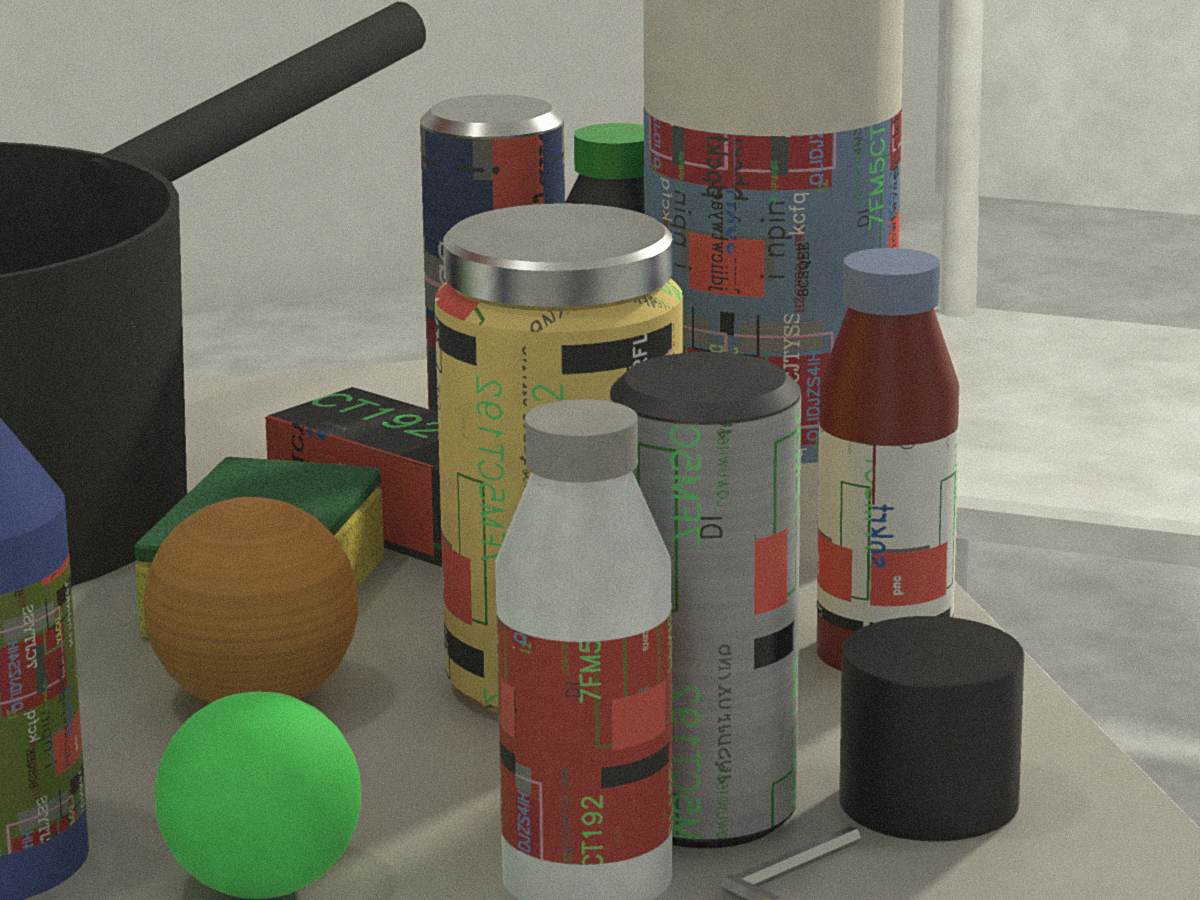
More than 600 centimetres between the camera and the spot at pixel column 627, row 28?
No
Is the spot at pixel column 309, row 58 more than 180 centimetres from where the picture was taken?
No
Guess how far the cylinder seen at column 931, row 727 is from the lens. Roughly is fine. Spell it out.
Ninety-three centimetres
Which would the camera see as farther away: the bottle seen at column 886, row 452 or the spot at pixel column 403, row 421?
The spot at pixel column 403, row 421
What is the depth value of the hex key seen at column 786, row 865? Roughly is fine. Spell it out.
Ninety-two centimetres
